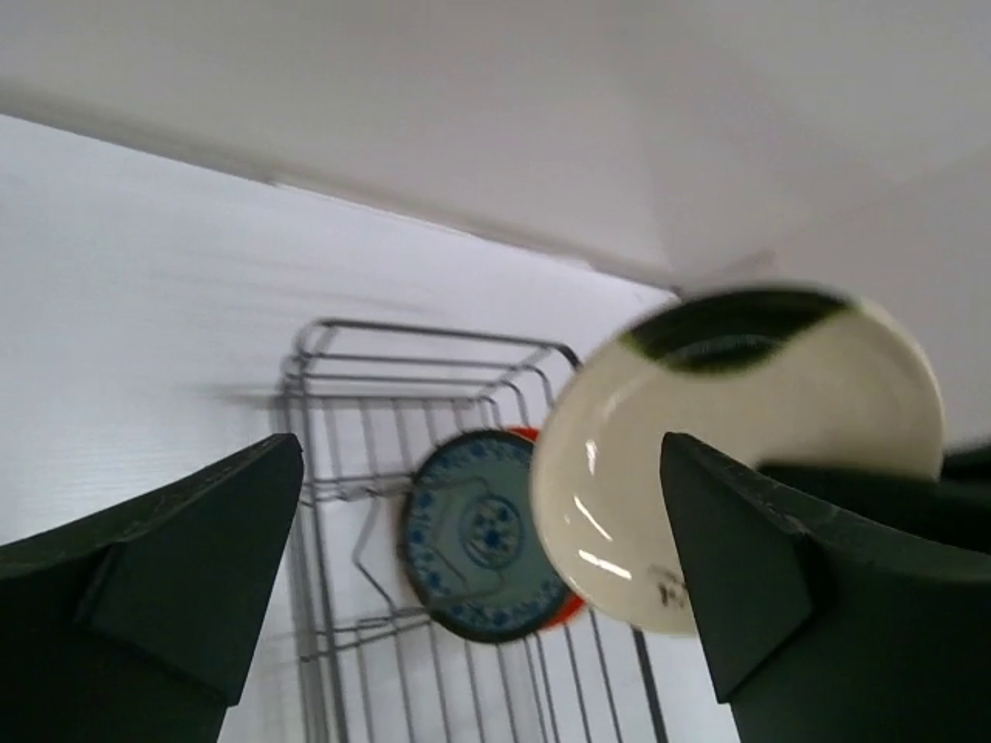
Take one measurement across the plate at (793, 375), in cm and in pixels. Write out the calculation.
Actual size ~ 14.4 cm
Edges: (546, 553), (898, 328)
Apparent size = sqrt((898 - 546)**2 + (553 - 328)**2) = 418 px
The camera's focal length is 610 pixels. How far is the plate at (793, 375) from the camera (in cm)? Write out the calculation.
Distance = focal length * actual size / apparent size = 610 * 14.4 / 418 = 21.0 cm
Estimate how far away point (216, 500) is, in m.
0.108
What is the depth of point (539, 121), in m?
0.497
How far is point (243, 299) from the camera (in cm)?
44.3
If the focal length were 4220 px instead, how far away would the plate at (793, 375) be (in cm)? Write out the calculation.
Distance = focal length * actual size / apparent size = 4220 * 14.4 / 418 = 145.4 cm
